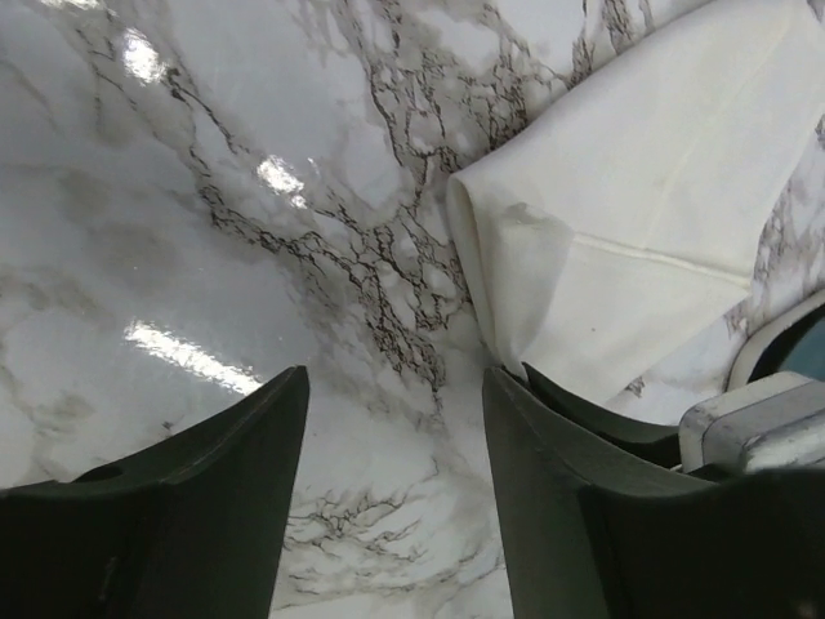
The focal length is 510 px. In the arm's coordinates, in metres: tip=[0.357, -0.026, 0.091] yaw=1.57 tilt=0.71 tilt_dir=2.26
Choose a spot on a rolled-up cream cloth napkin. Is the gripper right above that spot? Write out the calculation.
Rolled-up cream cloth napkin: pixel (609, 228)
Spot straight below the gripper: (298, 294)
Offset right in the picture ≈ 0.187 m
Offset up in the picture ≈ -0.001 m
Picture right, in the arm's axes = (cos(yaw), sin(yaw)) = (cos(1.57), sin(1.57)) = (0.001, 1.000)
Picture up, in the arm's axes = (-sin(yaw), cos(yaw)) = (-1.000, 0.001)
Move = offset right × picture right + offset up × picture up = 0.187 × (0.001, 1.000) + (-0.001) × (-1.000, 0.001) = (0.001, 0.187) m
New position = tip + move = (0.357, -0.026) + (0.001, 0.187) = (0.358, 0.161) m
Length of the move = √(0.001² + 0.187²) = 0.187 m
Lined up (within 0.02 m)? 0.187 ≥ 0.02, so no
